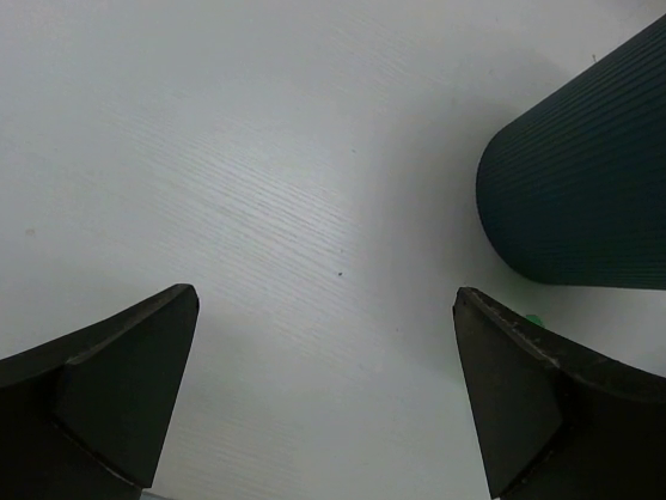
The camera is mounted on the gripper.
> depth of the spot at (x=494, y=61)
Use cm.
44.1
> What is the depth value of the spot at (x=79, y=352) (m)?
0.091
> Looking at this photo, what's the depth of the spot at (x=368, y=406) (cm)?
37.0
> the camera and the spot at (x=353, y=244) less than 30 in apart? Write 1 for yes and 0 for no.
1
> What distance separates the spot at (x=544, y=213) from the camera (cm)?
33.0
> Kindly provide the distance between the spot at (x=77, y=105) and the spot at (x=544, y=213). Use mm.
341
